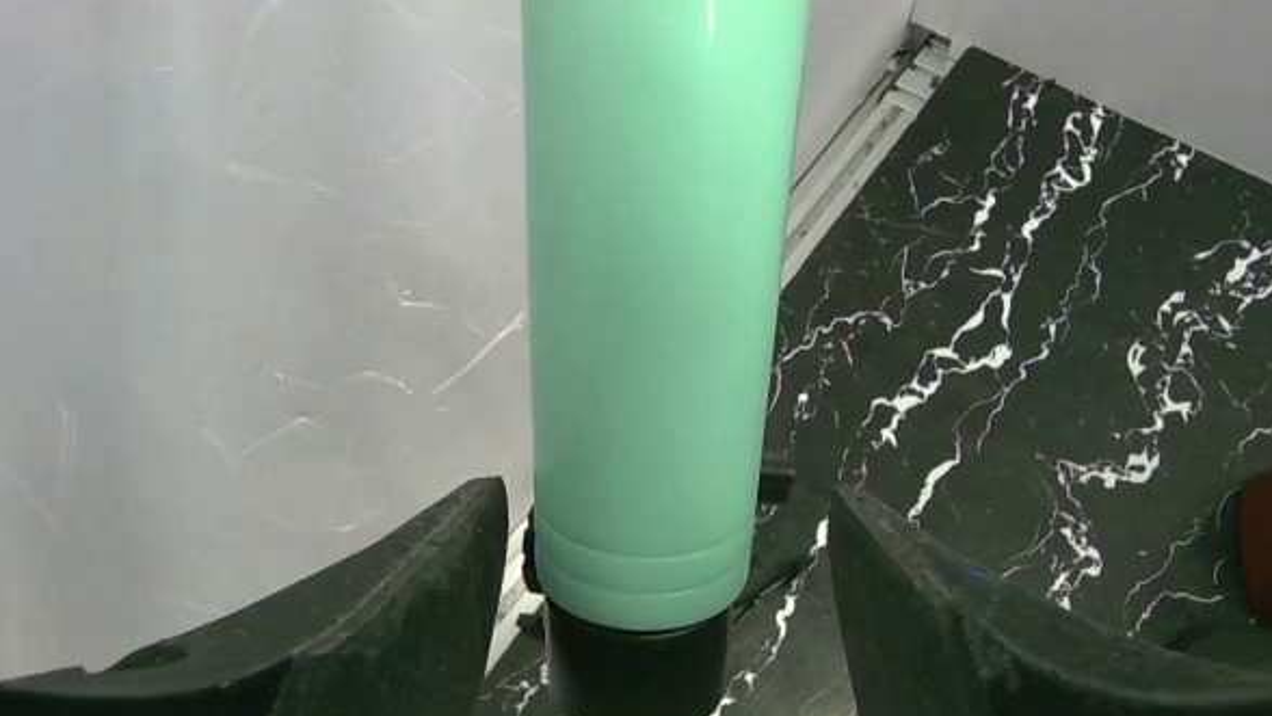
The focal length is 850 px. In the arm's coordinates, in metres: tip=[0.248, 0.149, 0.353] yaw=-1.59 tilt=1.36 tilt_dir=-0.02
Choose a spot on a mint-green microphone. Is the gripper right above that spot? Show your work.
Mint-green microphone: at (663, 264)
Where the gripper would land: (665, 504)
Gap right in the image ≈ 0.000 m
Gap up in the image ≈ 0.008 m
Image right, in the arm's axes = (cos(yaw), sin(yaw)) = (cos(-1.59), sin(-1.59)) = (-0.019, -1.000)
Image up, in the arm's axes = (-sin(yaw), cos(yaw)) = (1.000, -0.019)
Move = gap right × image right + gap up × image up = 0.000 × (-0.019, -1.000) + 0.008 × (1.000, -0.019) = (0.008, 0.000) m
Goal = tip + move = (0.248, 0.149) + (0.008, 0.000) = (0.256, 0.149) m
Length of the move = √(0.008² + 0.000²) = 0.008 m
Lined up (within 0.02 m)? 0.008 < 0.02, so yes
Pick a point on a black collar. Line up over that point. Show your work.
Black collar: at (628, 671)
Where the gripper would land: (665, 504)
Gap right in the image ≈ -0.005 m
Gap up in the image ≈ -0.031 m
Image right, in the arm's axes = (cos(yaw), sin(yaw)) = (cos(-1.59), sin(-1.59)) = (-0.019, -1.000)
Image up, in the arm's axes = (-sin(yaw), cos(yaw)) = (1.000, -0.019)
Move = gap right × image right + gap up × image up = -0.005 × (-0.019, -1.000) + (-0.031) × (1.000, -0.019) = (-0.031, 0.006) m
Goal = tip + move = (0.248, 0.149) + (-0.031, 0.006) = (0.217, 0.155) m
Length of the move = √((-0.031)² + 0.006²) = 0.032 m
Lined up to begin with (within 0.02 m)? 0.032 ≥ 0.02, so no
